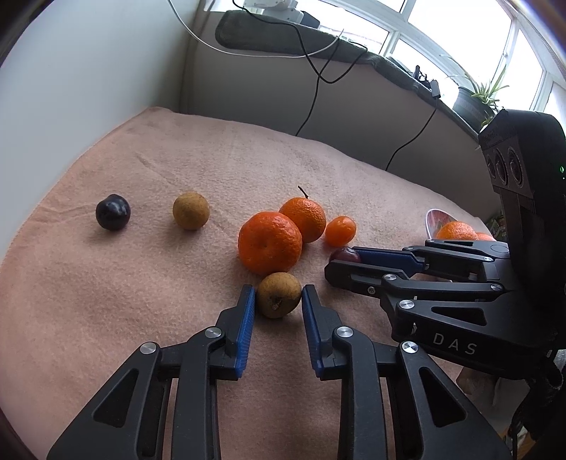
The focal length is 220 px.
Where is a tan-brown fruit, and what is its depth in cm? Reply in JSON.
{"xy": [278, 296], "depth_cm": 11.3}
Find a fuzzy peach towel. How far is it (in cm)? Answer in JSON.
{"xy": [175, 289], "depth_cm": 11.6}
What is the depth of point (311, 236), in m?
0.16
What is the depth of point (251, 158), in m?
0.23
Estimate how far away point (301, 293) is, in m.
0.12
